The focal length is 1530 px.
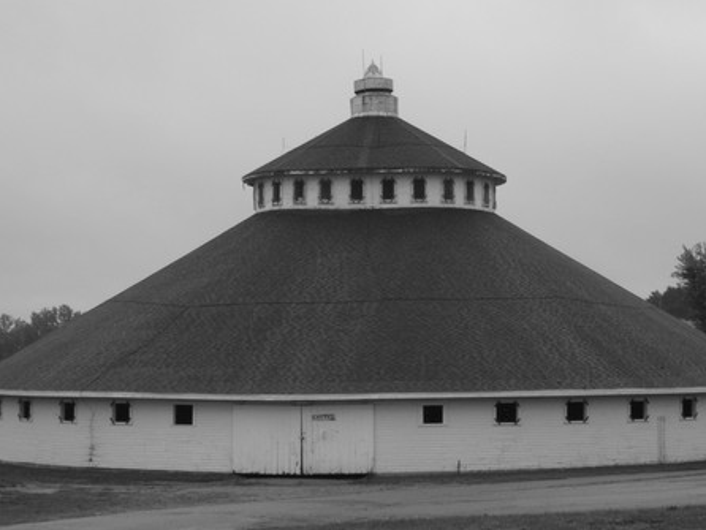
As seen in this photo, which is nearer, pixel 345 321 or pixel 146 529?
pixel 146 529

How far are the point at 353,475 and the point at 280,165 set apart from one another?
61.5ft

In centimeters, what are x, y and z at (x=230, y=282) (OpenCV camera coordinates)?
(-457, 65, 5718)

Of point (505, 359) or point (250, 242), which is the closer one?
point (505, 359)

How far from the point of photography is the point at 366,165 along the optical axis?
6163 centimetres

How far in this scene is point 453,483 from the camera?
44966 millimetres

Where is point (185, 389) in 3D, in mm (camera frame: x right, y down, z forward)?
(-5351, 4008, 49192)

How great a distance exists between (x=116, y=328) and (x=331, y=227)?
383 inches

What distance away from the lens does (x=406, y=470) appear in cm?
4862

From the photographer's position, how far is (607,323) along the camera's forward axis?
55237mm

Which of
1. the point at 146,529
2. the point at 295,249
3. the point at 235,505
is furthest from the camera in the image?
the point at 295,249

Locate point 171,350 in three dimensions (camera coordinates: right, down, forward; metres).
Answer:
(-6.18, 2.92, 52.36)

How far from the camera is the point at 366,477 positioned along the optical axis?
4840cm

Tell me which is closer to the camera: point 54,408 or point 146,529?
point 146,529

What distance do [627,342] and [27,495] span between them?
2302cm

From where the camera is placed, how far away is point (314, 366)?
4994cm

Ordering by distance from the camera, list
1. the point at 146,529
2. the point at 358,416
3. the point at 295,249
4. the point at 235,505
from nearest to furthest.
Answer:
the point at 146,529
the point at 235,505
the point at 358,416
the point at 295,249

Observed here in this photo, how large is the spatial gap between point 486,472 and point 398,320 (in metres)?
6.86

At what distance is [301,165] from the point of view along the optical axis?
206 ft

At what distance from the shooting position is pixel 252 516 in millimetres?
32471

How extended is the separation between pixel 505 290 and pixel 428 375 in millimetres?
7854

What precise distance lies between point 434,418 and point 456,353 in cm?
245

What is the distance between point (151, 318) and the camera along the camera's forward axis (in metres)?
56.1
